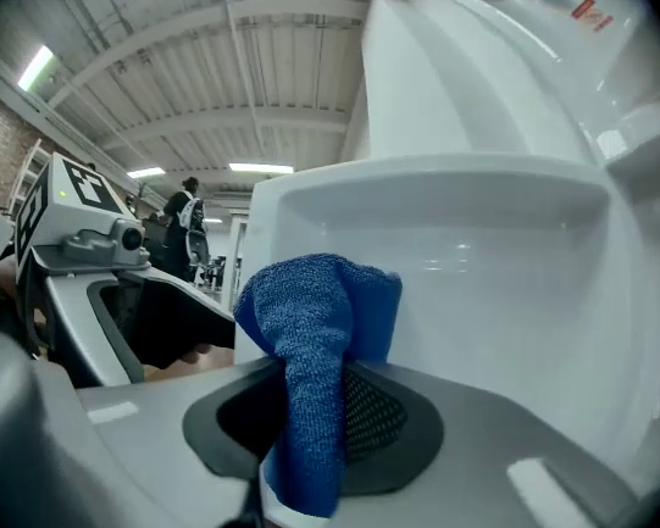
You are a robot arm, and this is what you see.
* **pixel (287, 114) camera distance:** 93 inches
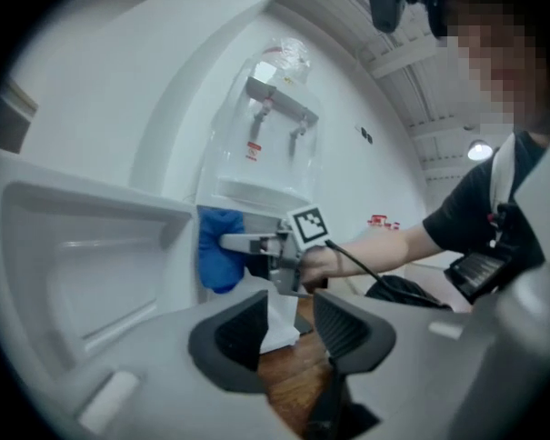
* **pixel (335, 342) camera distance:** 3 inches
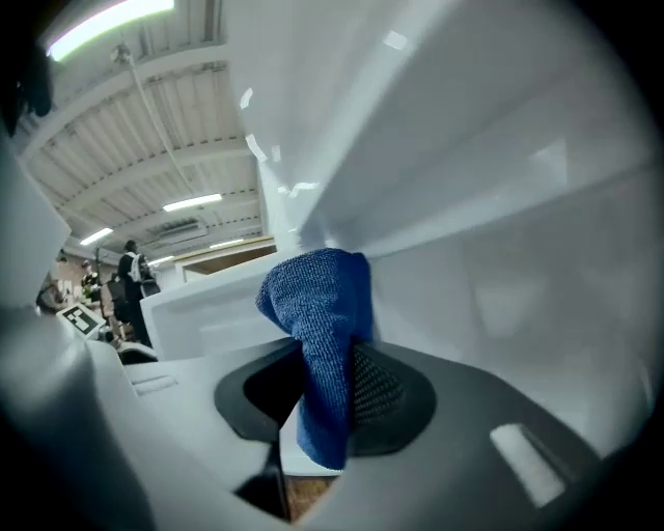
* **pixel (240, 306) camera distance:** 8 inches
